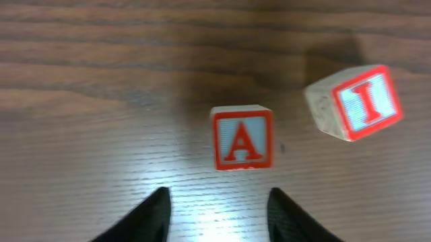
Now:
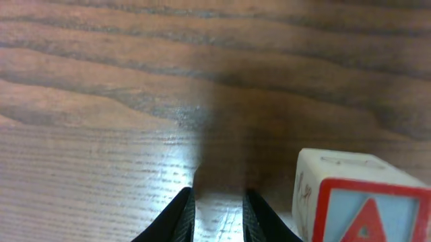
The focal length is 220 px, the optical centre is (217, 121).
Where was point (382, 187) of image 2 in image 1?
[246, 114]
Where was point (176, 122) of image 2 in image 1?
[126, 102]
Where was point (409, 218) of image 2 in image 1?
[262, 129]
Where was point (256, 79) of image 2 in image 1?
[176, 64]
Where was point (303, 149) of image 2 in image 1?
[213, 107]
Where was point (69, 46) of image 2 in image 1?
[26, 54]
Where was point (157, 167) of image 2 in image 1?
[117, 138]
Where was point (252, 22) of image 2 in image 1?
[167, 26]
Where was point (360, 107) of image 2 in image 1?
[244, 75]
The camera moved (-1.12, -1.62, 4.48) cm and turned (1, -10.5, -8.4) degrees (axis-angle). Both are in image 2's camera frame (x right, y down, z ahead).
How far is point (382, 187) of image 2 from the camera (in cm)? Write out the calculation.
Same point in image 1: (246, 114)
Lens distortion: small
Corrected for the turn = (246, 114) rotated by (-1, 10.5, 8.4) degrees = (289, 125)
Disparity in x = 289 - 382 = -93 px
Pixels from centre = 289 - 217 = 72 px
Depth = (focal length * move right - pixels from centre * move ahead) / disparity = (220 * (-1.12) - 72 * 4.48) / (-93) = (-246.4 - 322.56) / (-93) = -568.96 / (-93) = 6.1 cm
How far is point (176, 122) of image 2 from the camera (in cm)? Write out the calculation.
Same point in image 1: (126, 102)
Lens distortion: small
Corrected for the turn = (126, 102) rotated by (-1, 10.5, 8.4) degrees = (174, 97)
Disparity in y = 97 - 122 = -25 px
Pixels from centre = 97 - 121 = -24 px
Depth = (focal length * move down - pixels from centre * move ahead) / disparity = (220 * (-1.62) - (-24) * 4.48) / (-25) = (-356.4 - (-107.52)) / (-25) = -248.88 / (-25) = 10.0 cm
